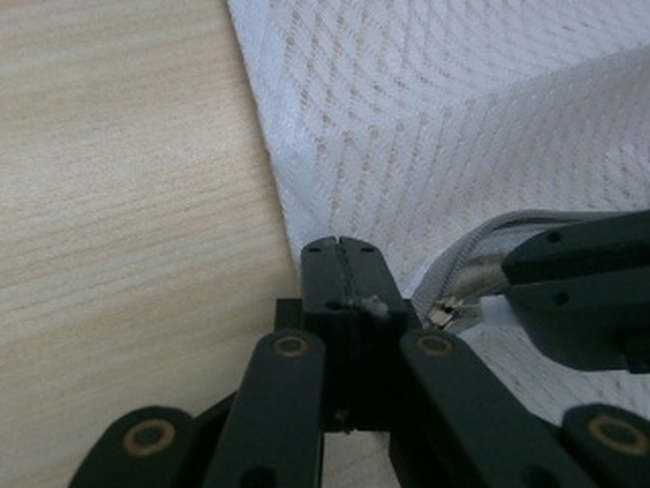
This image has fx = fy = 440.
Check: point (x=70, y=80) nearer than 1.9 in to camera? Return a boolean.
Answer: false
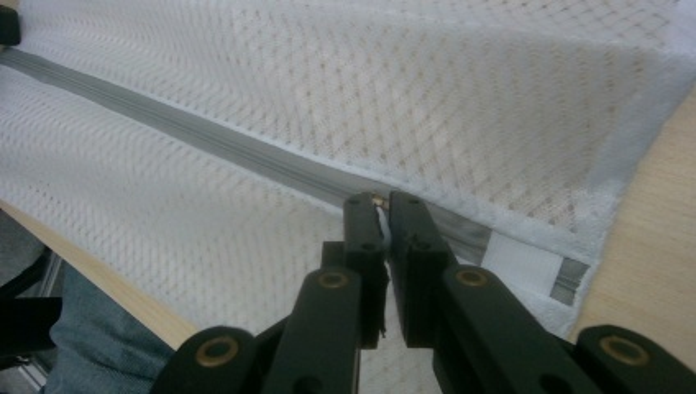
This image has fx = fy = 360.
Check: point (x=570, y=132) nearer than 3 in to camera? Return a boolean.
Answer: false
